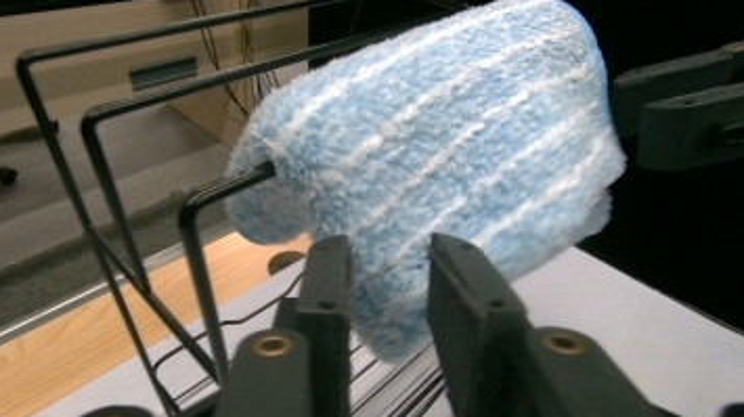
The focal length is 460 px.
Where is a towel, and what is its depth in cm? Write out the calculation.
Location: (445, 137)
Endpoints: (361, 50), (513, 277)
Apparent span = √((513 - 361)² + (277 - 50)²) = 273 px
Actual span ≈ 8.3 cm
Distance = focal length × actual span / apparent span = 460 × 8.3 / 273 = 14.0 cm
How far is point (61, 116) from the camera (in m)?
1.21
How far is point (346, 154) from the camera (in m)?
0.13
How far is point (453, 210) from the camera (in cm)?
13.2
